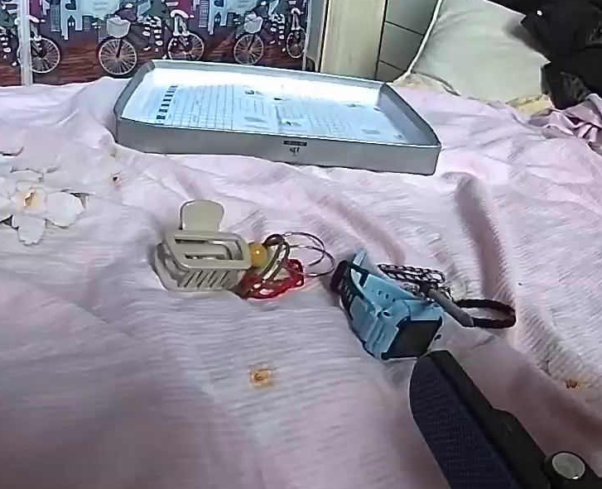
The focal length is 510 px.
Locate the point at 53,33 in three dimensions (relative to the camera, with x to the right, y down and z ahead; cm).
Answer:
(-55.4, -48.8, 99.3)

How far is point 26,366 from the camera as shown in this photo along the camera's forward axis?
0.222 m

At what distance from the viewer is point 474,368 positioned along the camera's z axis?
0.988 ft

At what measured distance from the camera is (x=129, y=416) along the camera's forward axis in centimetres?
21.0

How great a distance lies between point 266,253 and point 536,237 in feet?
0.903

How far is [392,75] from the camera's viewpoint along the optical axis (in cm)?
149.5

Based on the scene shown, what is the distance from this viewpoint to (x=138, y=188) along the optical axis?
419mm

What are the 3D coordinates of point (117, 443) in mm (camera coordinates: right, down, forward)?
(-75, 88, 197)

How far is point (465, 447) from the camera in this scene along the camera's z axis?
0.282 ft

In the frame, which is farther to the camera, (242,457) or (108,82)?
(108,82)

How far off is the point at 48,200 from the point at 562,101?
0.916 m

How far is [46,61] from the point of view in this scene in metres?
1.029

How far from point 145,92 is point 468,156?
0.411 metres

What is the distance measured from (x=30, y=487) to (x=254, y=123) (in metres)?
0.488

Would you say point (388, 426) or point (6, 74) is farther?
point (6, 74)

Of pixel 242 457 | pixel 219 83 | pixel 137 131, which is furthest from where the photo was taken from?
pixel 219 83

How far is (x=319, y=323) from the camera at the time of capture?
1.004 feet

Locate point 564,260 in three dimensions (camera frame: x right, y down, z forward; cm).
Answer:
(25.2, 1.9, 43.7)

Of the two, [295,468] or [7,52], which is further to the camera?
[7,52]

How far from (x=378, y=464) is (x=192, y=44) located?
1.166 m

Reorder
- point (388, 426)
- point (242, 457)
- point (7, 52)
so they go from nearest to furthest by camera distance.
point (242, 457) < point (388, 426) < point (7, 52)

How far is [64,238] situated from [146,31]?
92.3 cm

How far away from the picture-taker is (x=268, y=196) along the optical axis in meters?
0.457
